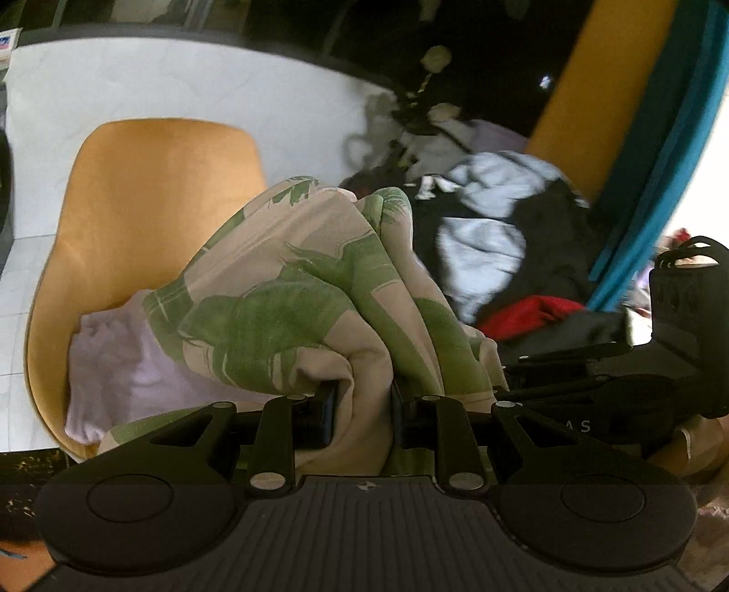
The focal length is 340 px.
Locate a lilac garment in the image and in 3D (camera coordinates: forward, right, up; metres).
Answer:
(114,364), at (0.429, -0.403, -0.102)

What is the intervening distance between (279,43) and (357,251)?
6.041 feet

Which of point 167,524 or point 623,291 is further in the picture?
point 623,291

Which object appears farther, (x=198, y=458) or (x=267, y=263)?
(x=267, y=263)

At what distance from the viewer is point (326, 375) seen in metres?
0.118

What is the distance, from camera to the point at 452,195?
697 mm

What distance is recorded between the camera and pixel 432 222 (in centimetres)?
65.3

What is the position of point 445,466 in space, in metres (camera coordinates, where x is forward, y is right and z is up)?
(0.065, 0.017, -0.036)

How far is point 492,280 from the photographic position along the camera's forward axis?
570mm

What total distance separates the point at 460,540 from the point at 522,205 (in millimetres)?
728

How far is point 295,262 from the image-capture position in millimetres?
142

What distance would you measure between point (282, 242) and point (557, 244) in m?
0.647

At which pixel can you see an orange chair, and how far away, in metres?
(137, 205), 0.531 metres

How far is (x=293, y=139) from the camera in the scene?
1.679 m

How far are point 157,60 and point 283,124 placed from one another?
796 millimetres

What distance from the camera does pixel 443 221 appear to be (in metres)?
0.640

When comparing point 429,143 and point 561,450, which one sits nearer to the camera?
point 561,450

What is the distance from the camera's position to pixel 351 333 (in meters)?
0.121

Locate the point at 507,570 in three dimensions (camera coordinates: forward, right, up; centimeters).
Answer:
(3.6, 2.2, -4.1)
